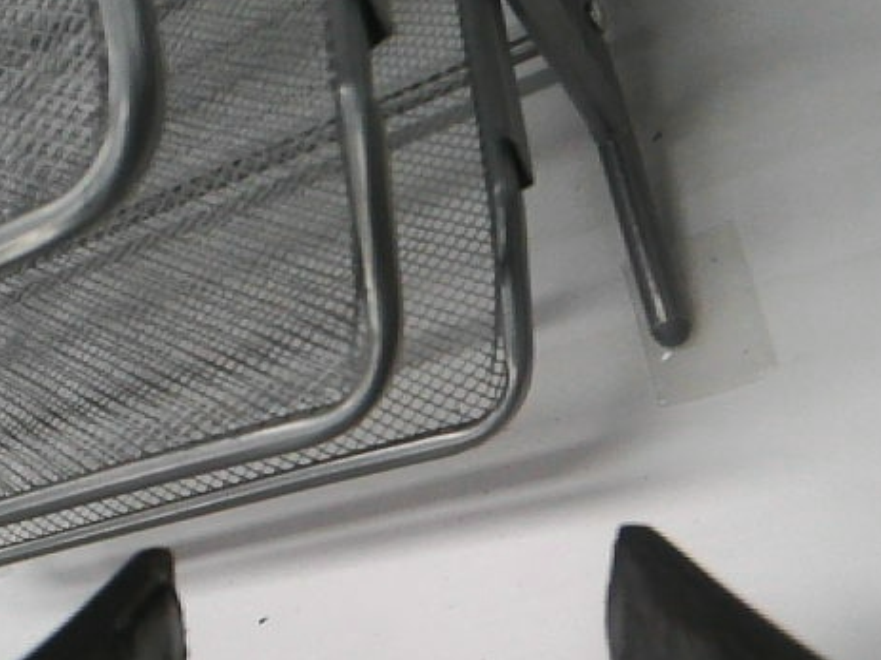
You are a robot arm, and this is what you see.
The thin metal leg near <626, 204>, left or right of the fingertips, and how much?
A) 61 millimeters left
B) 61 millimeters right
B
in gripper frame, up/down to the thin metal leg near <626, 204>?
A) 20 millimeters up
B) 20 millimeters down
A
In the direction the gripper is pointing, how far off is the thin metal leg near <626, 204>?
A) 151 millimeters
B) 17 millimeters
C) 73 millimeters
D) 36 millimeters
A
